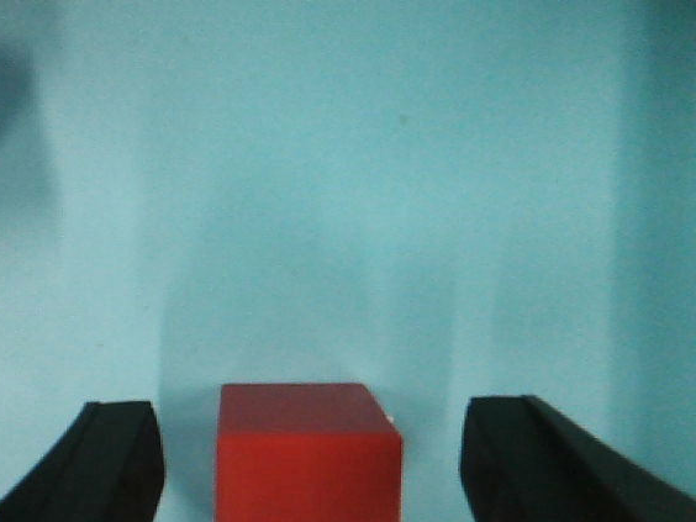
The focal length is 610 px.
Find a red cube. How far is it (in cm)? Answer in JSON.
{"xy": [307, 453], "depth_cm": 11.9}
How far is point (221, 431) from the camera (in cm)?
11.9
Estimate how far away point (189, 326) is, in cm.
15.2
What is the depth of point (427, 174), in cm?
15.9
